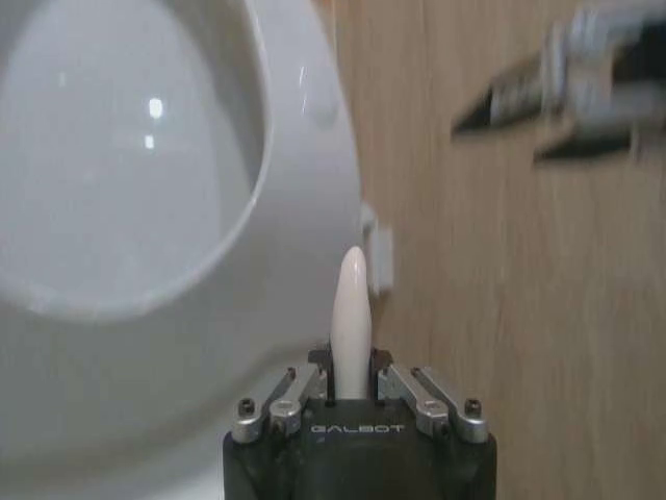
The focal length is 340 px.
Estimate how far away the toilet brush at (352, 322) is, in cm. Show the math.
True size ≈ 2.0 cm
Edge pixels: (332, 322), (370, 322)
Size in the image = 370 - 332 = 38 px
Distance from the camera = focal length * true size / size in the image = 340 * 2.0 / 38 = 17.9 cm
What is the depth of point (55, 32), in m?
0.26
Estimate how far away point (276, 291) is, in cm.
24.7
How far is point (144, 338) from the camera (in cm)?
19.7
